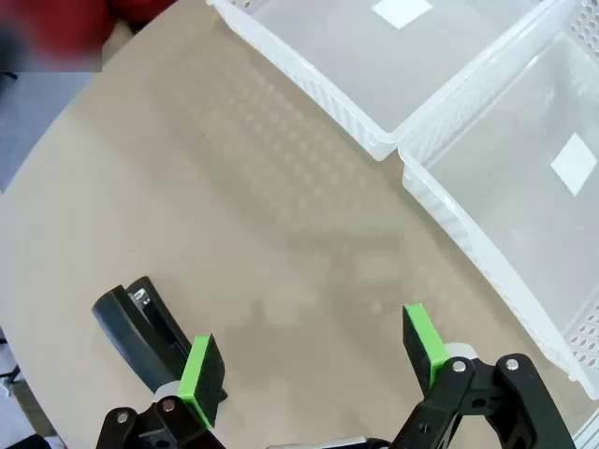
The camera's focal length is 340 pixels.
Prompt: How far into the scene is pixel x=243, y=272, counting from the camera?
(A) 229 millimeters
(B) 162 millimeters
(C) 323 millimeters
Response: (A)

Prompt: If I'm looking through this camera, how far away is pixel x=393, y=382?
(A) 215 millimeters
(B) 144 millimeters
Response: (A)

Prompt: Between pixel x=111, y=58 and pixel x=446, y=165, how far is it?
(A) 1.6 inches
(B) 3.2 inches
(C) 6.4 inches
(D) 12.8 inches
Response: (D)

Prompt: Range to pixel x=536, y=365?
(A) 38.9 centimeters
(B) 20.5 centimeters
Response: (B)

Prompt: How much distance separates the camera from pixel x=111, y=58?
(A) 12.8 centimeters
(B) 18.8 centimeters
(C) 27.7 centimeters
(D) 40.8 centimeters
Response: (C)

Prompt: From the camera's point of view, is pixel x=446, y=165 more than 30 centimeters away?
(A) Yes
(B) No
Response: (B)

